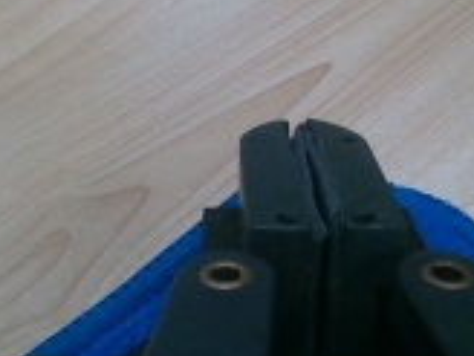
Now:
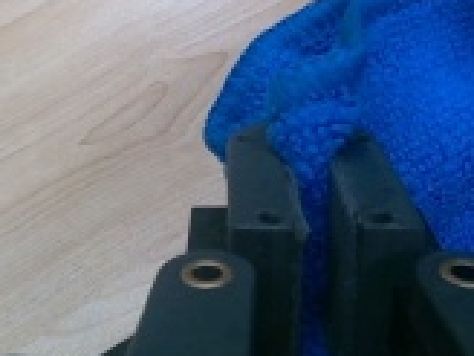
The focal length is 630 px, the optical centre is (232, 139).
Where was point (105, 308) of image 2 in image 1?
out of view
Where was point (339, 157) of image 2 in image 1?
on the gripper
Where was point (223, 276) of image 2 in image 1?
on the gripper
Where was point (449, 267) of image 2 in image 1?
on the gripper
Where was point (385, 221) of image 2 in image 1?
on the gripper
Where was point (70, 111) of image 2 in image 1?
out of view
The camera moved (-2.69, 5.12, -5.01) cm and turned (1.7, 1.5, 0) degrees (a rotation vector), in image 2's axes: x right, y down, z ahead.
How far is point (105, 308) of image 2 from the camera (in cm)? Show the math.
Same point in image 1: out of view, so can't triangulate
Depth by eye ≈ 17.8 cm
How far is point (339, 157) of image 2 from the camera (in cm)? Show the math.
Same point in image 1: it moves with the camera, so can't triangulate
Depth by eye ≈ 9.2 cm
